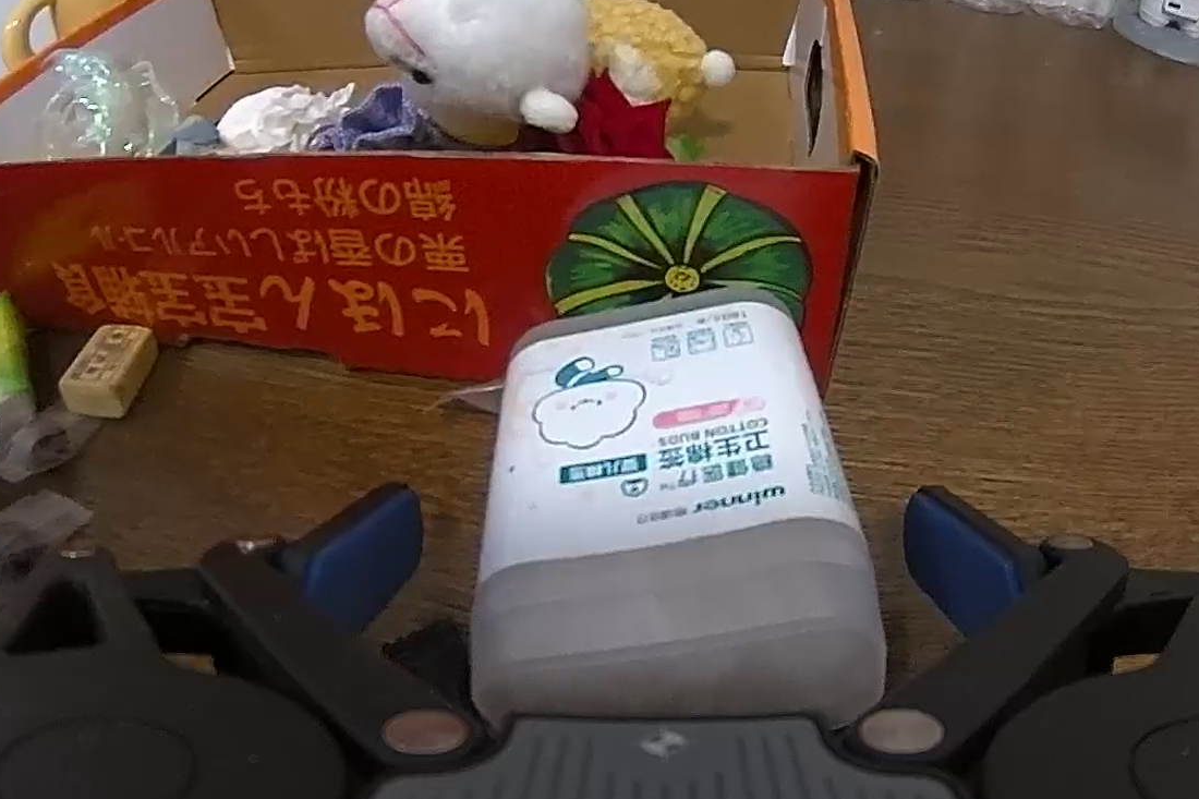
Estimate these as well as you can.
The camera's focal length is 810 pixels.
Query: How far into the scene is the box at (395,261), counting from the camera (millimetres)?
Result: about 188 millimetres
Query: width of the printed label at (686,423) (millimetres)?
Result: about 59 millimetres
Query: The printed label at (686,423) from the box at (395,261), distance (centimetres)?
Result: about 8.9 centimetres
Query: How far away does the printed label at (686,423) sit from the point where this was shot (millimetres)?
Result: about 140 millimetres
